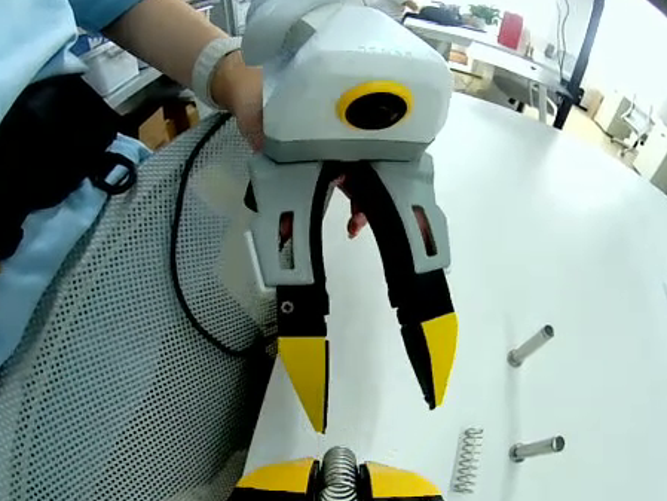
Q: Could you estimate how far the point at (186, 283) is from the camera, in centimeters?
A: 22.0 cm.
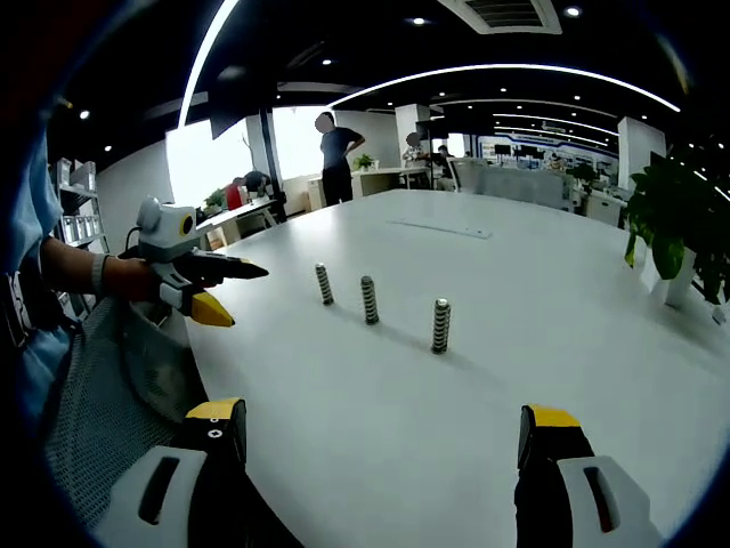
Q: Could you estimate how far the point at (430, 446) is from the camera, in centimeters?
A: 15.1 cm.
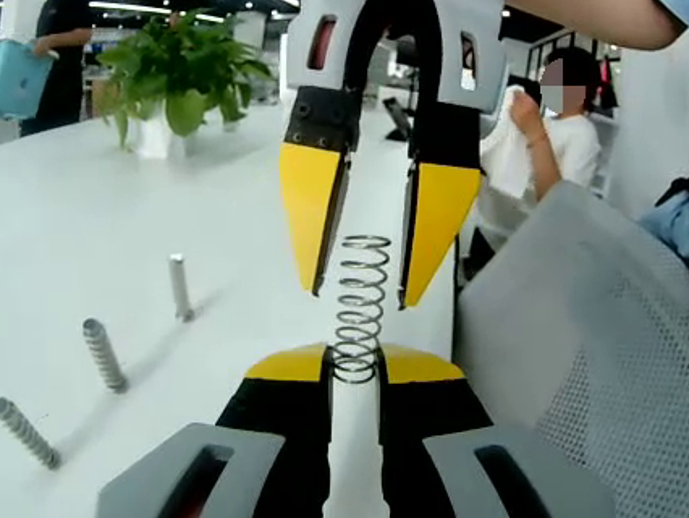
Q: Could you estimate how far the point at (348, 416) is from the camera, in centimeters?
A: 20.9 cm.
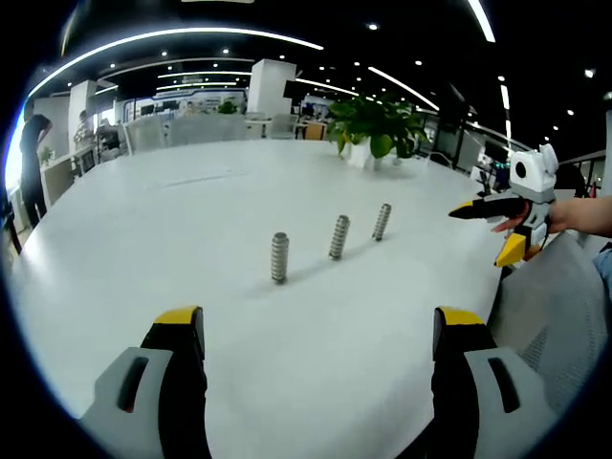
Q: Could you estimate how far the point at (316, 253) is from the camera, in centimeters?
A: 25.8 cm.
